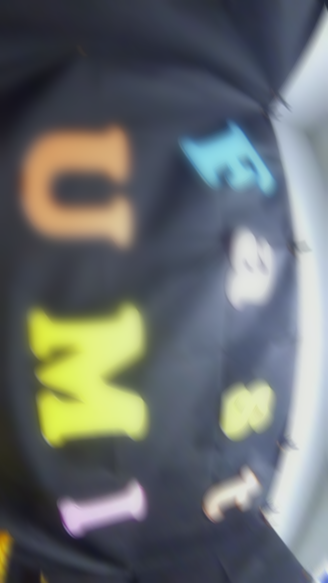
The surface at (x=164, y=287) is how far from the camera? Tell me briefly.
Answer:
Roughly 69.9 centimetres from the viewpoint.
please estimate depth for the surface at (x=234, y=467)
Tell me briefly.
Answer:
Roughly 82.9 centimetres.
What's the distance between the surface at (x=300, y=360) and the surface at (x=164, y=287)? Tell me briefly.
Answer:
Best guess: 77.2 centimetres.
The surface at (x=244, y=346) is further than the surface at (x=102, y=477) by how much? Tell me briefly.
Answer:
About 19.2 centimetres further away.
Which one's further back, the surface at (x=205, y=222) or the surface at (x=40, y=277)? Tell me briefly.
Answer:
Looks like the surface at (x=205, y=222).
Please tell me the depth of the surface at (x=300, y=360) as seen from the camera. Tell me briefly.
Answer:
Estimated at 98.3 centimetres.
